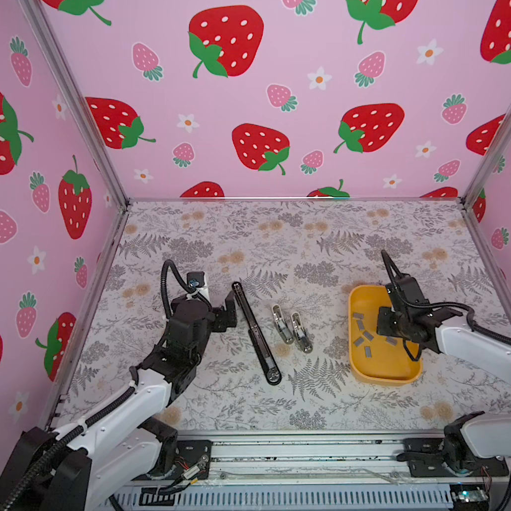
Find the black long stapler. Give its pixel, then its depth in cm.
(273, 376), 85.1 cm
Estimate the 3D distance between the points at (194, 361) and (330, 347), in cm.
38.9
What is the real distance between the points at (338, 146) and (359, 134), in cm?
7.3
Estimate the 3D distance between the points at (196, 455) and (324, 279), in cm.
53.2
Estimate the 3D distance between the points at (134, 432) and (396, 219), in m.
0.939
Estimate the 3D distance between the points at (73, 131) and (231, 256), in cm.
55.9
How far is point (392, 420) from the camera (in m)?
0.808
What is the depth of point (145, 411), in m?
0.558
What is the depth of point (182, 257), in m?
1.092
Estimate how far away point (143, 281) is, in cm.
104.0
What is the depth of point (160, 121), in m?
1.053
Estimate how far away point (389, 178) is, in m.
1.217
